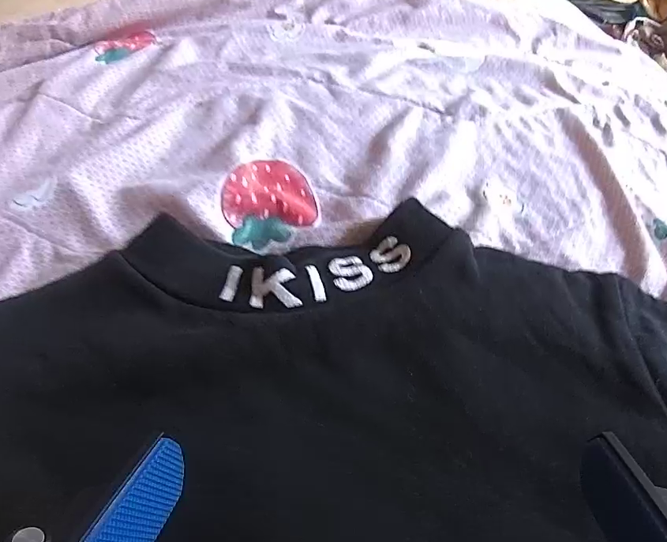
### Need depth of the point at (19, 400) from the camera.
17.1 centimeters

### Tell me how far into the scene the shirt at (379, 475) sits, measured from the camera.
17.2 centimeters

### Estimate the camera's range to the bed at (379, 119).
33.8 centimeters

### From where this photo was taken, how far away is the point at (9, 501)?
14.5 centimeters

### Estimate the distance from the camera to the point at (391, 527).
16.0 centimeters

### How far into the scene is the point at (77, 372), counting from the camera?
18.1 centimeters

